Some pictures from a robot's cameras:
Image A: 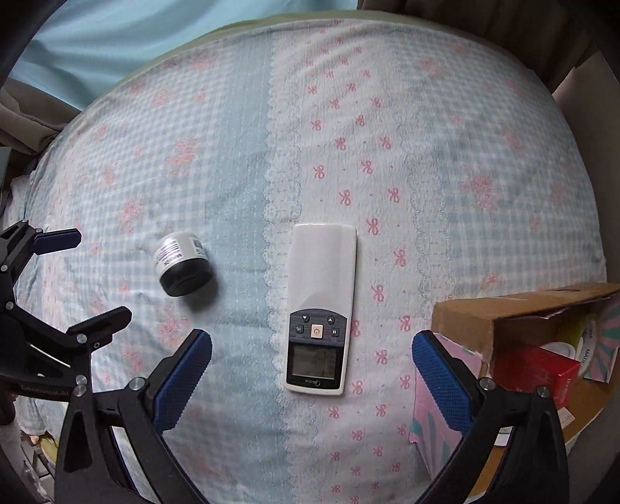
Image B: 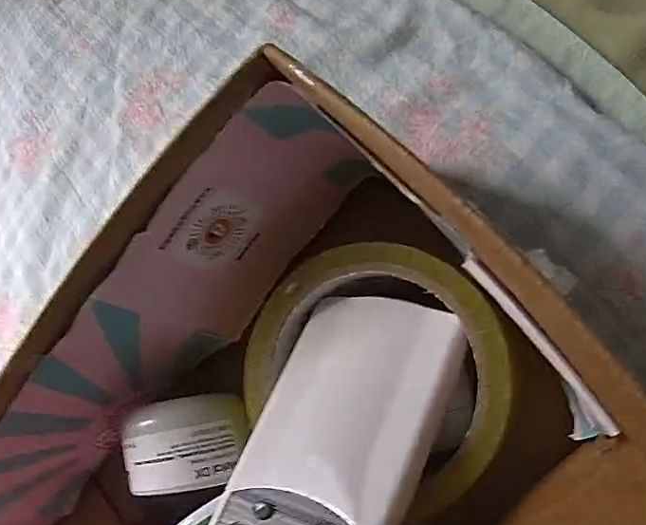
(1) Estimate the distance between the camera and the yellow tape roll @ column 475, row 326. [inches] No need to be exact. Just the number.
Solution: 7
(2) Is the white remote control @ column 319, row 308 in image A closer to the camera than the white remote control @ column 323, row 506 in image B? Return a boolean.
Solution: false
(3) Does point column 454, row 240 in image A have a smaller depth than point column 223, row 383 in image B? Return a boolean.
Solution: true
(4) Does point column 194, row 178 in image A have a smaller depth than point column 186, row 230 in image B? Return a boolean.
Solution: false
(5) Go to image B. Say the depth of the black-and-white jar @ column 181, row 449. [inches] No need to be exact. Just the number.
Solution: 8
